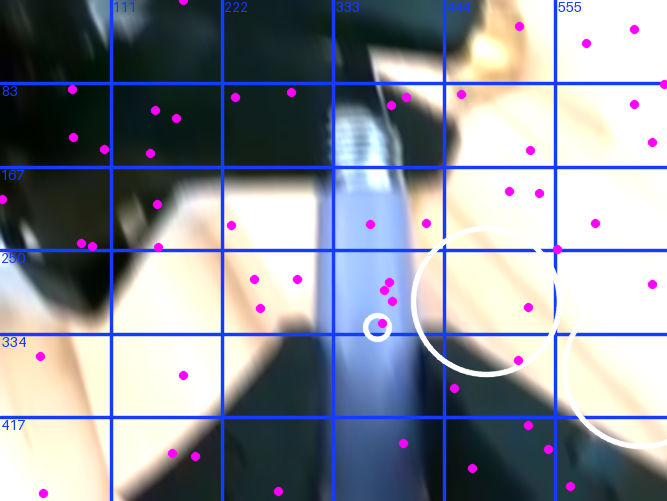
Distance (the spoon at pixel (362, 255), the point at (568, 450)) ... 5 cm
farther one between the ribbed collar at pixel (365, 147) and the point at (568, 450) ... The ribbed collar at pixel (365, 147)
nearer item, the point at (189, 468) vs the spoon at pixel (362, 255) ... The point at (189, 468)
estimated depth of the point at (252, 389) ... 8 cm
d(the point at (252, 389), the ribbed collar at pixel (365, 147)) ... 5 cm
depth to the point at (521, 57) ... 34 cm
